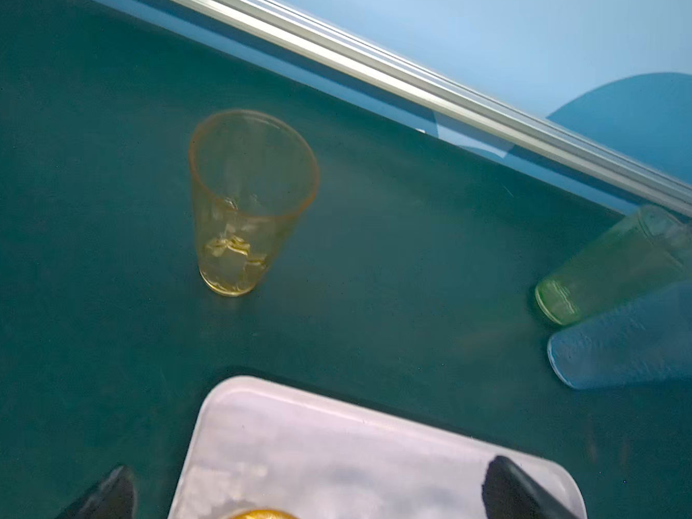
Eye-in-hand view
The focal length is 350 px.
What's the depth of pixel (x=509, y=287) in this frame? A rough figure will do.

46 centimetres

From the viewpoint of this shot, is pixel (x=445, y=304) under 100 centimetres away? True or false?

true

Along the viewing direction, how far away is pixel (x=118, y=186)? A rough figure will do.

30 centimetres

